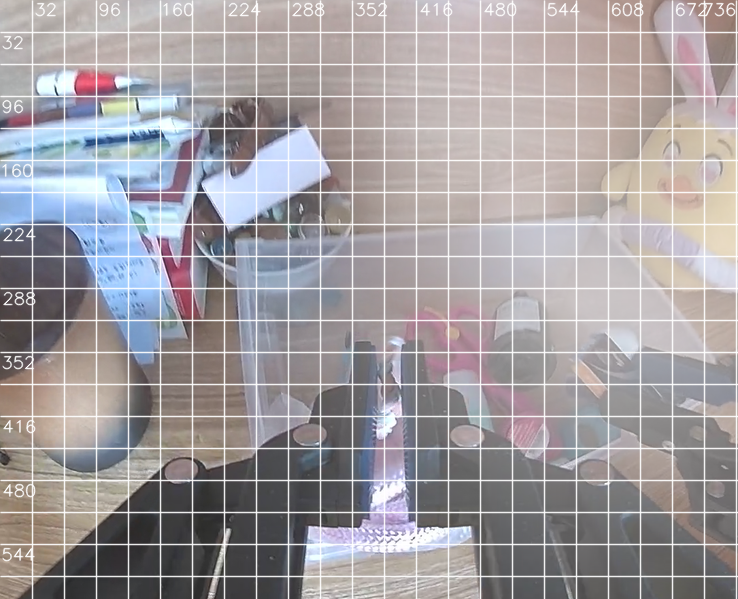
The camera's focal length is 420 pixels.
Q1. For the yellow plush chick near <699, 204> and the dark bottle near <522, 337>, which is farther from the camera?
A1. the yellow plush chick

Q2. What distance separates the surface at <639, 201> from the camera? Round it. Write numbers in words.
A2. thirty-three centimetres

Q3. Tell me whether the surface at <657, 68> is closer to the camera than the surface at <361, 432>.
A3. no

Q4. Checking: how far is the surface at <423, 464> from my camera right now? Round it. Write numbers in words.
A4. seven centimetres

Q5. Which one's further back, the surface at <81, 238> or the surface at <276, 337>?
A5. the surface at <276, 337>

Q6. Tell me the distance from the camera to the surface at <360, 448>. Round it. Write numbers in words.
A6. eight centimetres

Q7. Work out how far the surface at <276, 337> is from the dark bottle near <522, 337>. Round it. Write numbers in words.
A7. fifteen centimetres

